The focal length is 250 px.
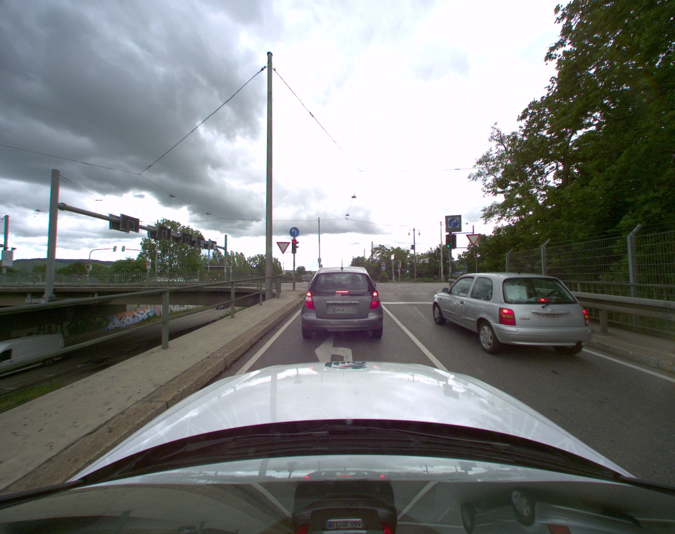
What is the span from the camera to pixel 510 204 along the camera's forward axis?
57.0ft

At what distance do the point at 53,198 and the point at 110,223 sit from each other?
15.6 ft

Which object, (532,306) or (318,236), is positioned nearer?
(532,306)

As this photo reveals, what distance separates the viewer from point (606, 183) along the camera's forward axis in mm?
8410

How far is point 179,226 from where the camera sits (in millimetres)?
79046

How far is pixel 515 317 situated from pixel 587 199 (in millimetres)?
9180

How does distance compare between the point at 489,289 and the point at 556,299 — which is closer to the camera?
the point at 556,299

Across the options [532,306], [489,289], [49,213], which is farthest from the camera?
[49,213]

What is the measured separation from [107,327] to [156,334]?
9.87m

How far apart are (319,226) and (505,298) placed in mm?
43945

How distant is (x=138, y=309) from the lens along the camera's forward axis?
140ft

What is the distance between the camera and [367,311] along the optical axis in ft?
16.9

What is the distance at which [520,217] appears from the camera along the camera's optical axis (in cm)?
1426

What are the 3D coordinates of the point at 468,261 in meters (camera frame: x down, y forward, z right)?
(-0.71, 45.95, 22.88)

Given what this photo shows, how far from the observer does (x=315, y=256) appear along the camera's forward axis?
43.9 metres

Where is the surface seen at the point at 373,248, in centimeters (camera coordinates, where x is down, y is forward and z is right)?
(-498, 7697, 954)

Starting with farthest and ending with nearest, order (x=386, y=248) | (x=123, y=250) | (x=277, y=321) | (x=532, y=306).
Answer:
(x=386, y=248) > (x=123, y=250) > (x=277, y=321) > (x=532, y=306)

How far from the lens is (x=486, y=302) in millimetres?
4577

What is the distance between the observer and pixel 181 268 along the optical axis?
73.6 metres

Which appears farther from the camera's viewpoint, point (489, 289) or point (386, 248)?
point (386, 248)

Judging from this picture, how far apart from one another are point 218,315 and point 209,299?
120ft

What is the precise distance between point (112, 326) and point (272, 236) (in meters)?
40.9

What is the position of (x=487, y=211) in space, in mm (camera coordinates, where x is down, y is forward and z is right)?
(-4113, 19431, 11162)
